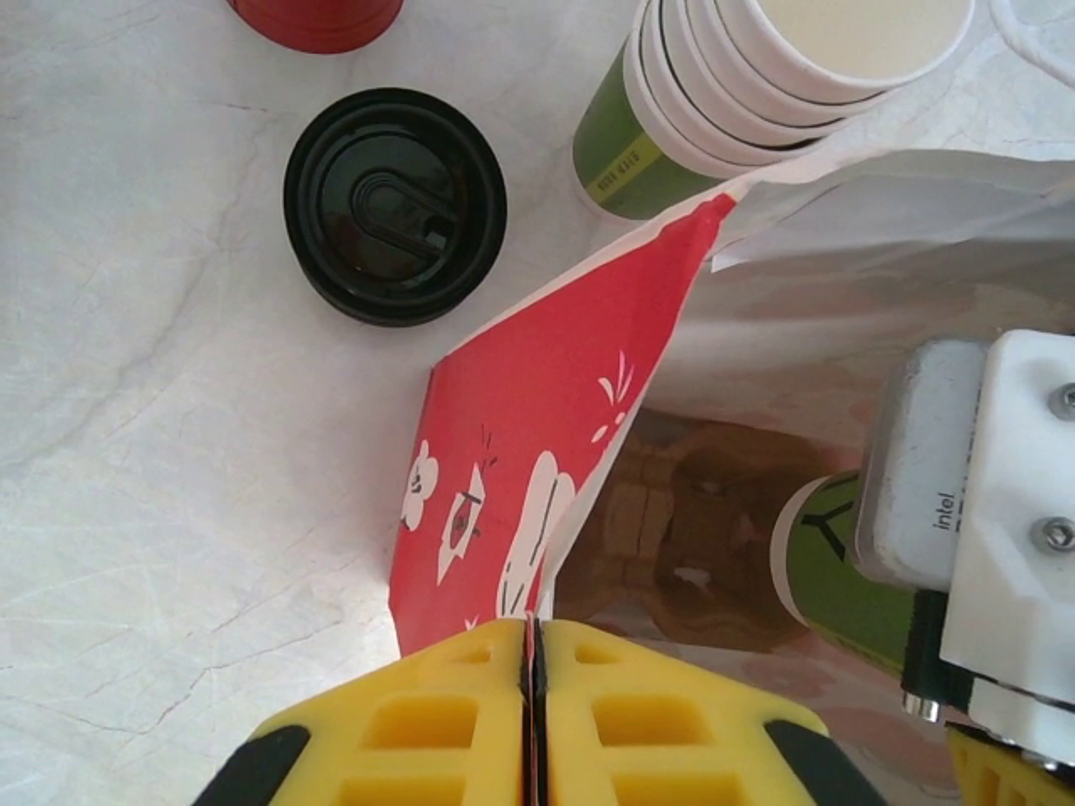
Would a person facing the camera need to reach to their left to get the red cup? no
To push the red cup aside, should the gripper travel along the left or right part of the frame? left
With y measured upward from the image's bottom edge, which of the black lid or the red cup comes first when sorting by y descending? the red cup
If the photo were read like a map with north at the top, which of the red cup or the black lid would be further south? the black lid
